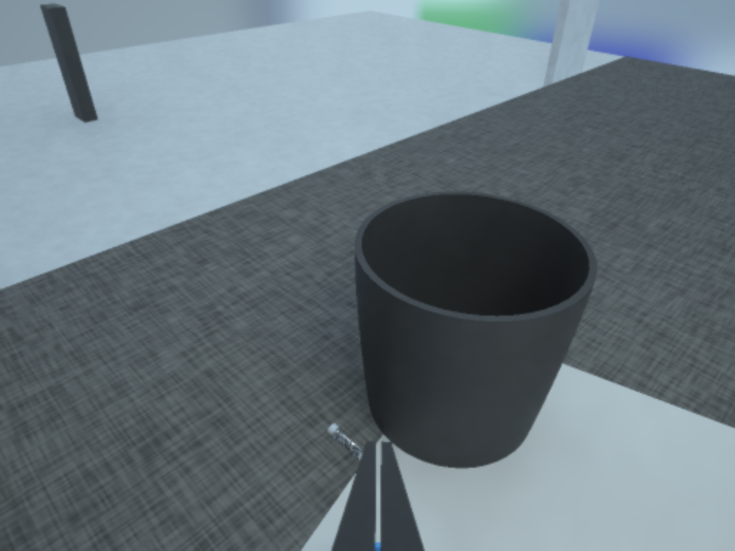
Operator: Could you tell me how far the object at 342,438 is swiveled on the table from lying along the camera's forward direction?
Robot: 45 degrees
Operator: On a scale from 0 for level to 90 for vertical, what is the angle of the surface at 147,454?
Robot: 0 degrees
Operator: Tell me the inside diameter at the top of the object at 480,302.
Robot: 127 mm
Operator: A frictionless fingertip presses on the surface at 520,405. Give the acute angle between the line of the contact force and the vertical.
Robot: 85 degrees
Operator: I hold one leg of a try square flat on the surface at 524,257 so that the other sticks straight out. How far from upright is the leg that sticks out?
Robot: 87 degrees
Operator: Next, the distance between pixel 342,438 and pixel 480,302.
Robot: 143 mm
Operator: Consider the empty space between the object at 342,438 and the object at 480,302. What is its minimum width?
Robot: 20 mm
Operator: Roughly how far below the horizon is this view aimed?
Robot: 36 degrees
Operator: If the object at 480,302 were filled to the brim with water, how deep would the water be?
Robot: 122 mm
